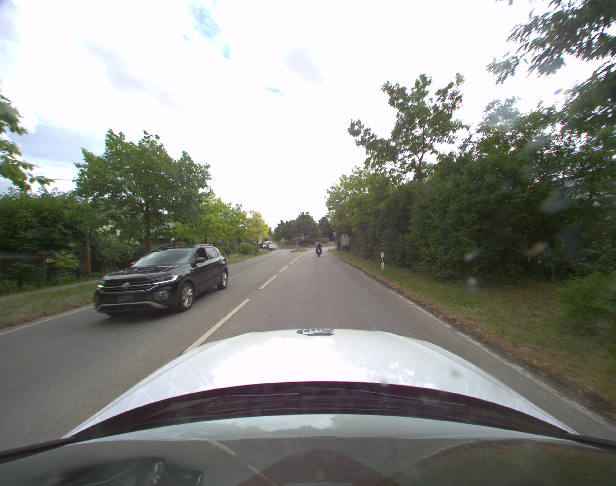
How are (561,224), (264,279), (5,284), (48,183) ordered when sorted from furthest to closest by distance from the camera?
1. (5,284)
2. (264,279)
3. (561,224)
4. (48,183)

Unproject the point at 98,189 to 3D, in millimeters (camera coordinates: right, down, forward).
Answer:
(-9189, -2235, 9922)

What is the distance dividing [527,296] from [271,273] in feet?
30.8

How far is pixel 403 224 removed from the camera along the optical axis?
38.6 feet

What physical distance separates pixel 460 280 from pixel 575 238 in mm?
3051

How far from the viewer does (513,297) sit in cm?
566

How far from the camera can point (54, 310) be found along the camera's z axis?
5.78 meters

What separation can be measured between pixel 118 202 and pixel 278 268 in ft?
29.4

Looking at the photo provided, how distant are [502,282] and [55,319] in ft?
38.9

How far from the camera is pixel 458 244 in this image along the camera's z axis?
727 centimetres

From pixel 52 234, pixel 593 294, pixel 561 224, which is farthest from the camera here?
pixel 52 234

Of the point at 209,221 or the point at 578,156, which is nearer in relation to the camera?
the point at 578,156

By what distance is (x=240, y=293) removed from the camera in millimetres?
6862

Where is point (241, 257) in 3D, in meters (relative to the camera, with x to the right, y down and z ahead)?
(-8.65, 1.85, 28.10)

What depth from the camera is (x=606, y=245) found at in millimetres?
5233

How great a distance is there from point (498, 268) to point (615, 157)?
4262 millimetres

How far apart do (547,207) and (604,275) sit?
14.7ft

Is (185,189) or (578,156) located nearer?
(578,156)

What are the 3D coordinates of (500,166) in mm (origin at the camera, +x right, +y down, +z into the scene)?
(5380, -2108, 6590)

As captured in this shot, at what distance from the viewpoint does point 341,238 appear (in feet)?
107

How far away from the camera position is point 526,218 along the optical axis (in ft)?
20.7

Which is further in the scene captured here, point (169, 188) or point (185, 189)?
point (169, 188)

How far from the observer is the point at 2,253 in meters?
10.8
